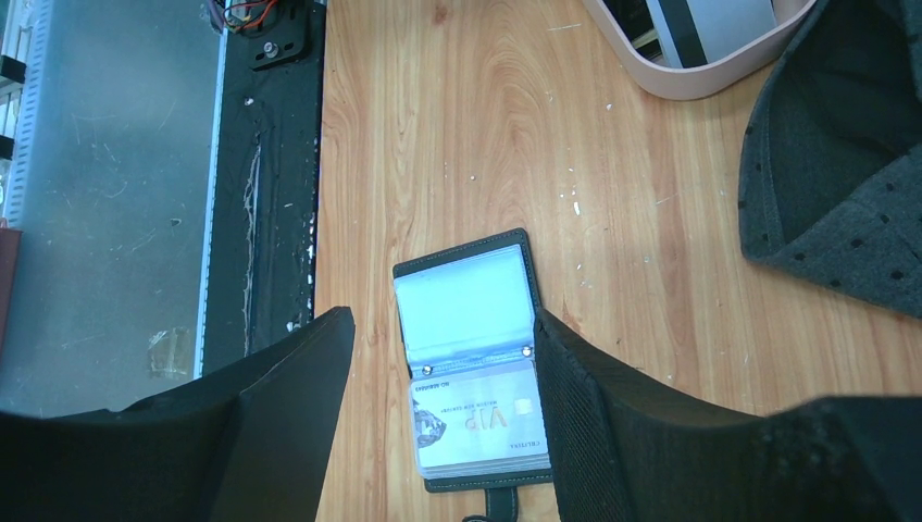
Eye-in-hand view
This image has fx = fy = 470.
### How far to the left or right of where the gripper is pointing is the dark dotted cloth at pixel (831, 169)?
right by 205 mm

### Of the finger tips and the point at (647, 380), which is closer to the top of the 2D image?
the finger tips

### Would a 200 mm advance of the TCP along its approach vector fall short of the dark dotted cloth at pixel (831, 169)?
no

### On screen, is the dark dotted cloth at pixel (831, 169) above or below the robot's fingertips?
above

